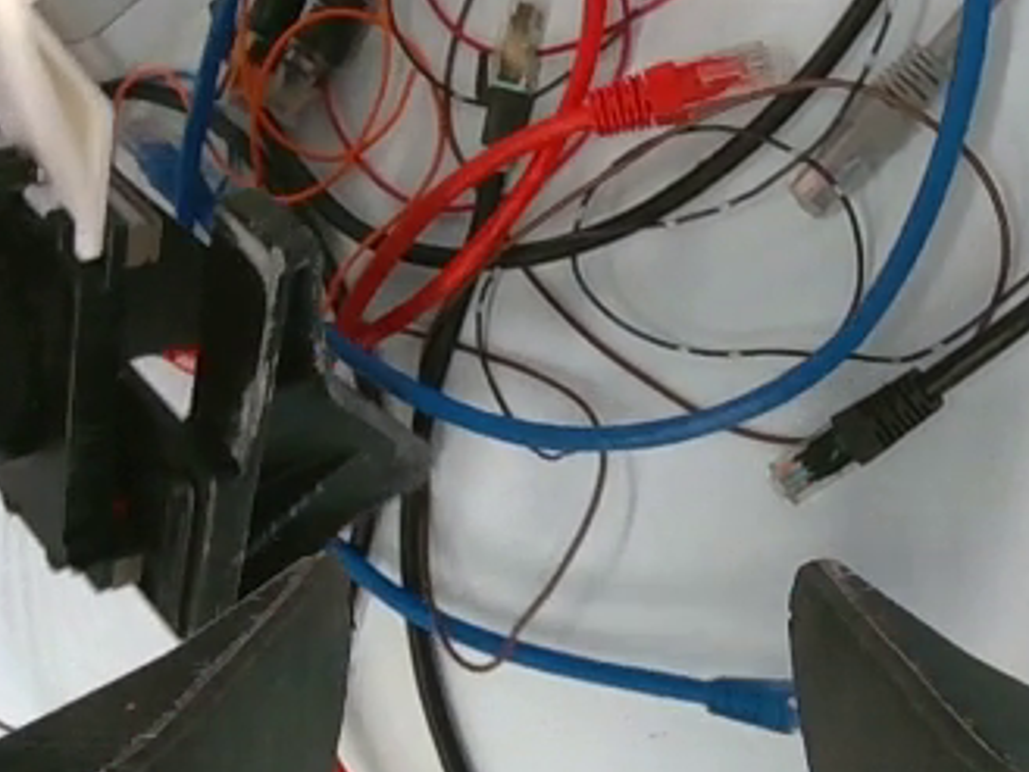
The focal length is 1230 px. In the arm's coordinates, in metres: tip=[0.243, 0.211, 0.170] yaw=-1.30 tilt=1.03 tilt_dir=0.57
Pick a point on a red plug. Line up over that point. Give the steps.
Red plug: at (664, 95)
Where the gripper would land: (870, 557)
Gap right in the image ≈ -0.041 m
Gap up in the image ≈ 0.110 m
Image right, in the arm's axes = (cos(yaw), sin(yaw)) = (cos(-1.30), sin(-1.30)) = (0.267, -0.964)
Image up, in the arm's axes = (-sin(yaw), cos(yaw)) = (0.964, 0.267)
Move = gap right × image right + gap up × image up = -0.041 × (0.267, -0.964) + 0.110 × (0.964, 0.267) = (0.095, 0.069) m
Target = tip + move = (0.243, 0.211) + (0.095, 0.069) = (0.338, 0.280) m
Distance to move = √(0.095² + 0.069²) = 0.117 m
Lined up before moving (within 0.02 m)? 0.117 ≥ 0.02, so no
